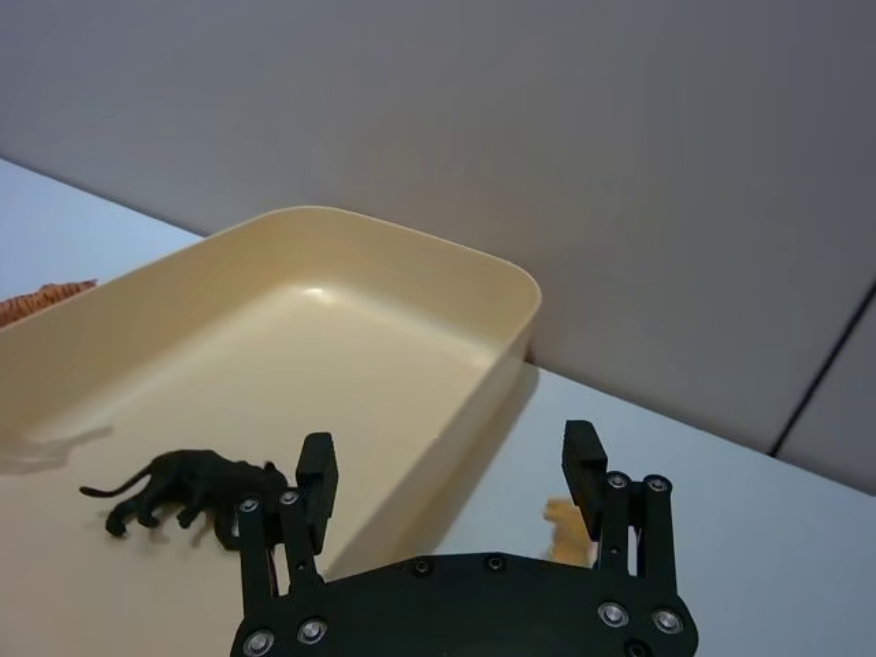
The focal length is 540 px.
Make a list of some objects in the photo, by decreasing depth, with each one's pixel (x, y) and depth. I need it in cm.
1. beige plastic tray: [268, 331]; 44.8 cm
2. orange tiger figurine: [13, 310]; 37.1 cm
3. black panther figurine: [201, 481]; 30.2 cm

